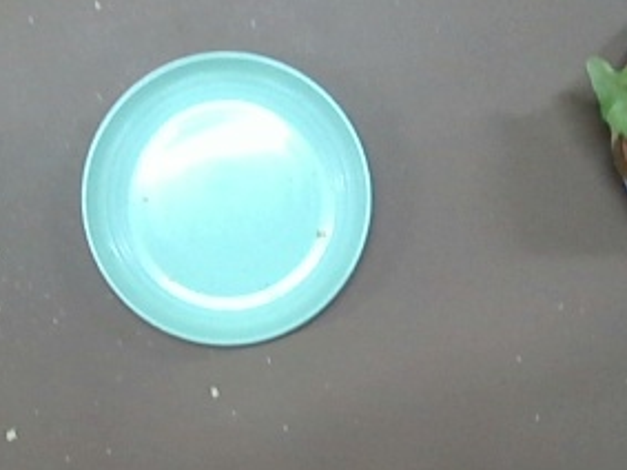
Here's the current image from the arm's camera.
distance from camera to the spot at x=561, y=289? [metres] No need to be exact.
Roughly 0.64 metres from the viewpoint.
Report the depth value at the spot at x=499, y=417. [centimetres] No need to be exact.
63 centimetres from the camera.
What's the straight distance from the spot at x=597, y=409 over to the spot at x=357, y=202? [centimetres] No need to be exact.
Best guess: 24 centimetres.
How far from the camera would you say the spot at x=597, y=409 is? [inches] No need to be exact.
25 inches.
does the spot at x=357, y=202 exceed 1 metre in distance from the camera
Nope
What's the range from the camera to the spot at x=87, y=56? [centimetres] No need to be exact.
I'd say 60 centimetres.
